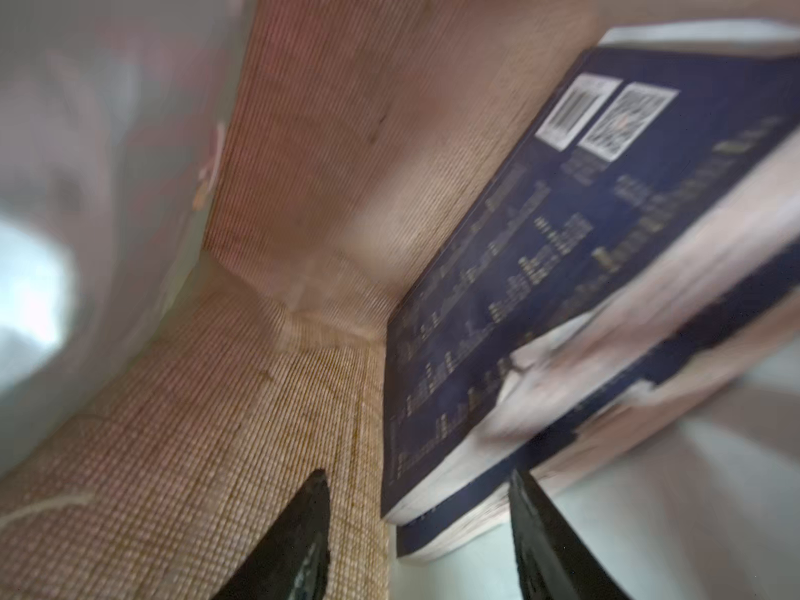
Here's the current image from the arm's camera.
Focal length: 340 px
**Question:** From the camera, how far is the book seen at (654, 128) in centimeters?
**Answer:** 10.4 centimeters

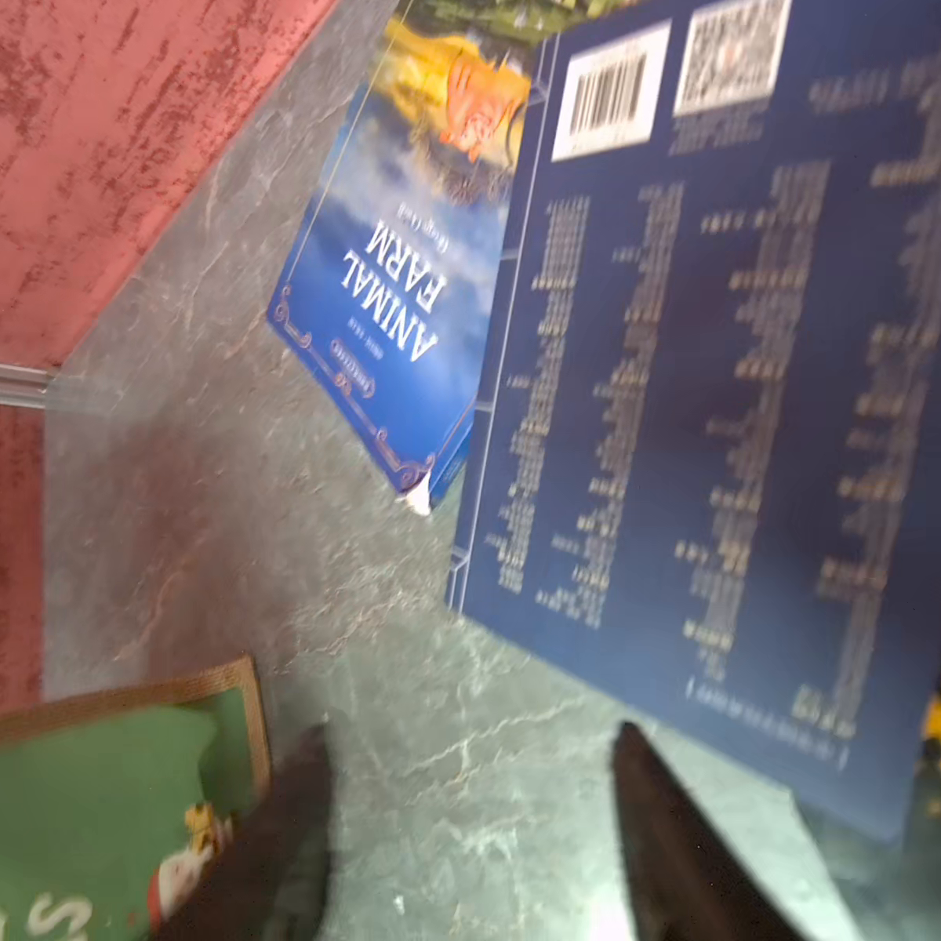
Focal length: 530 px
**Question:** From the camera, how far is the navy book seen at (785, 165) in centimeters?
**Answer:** 12.7 centimeters

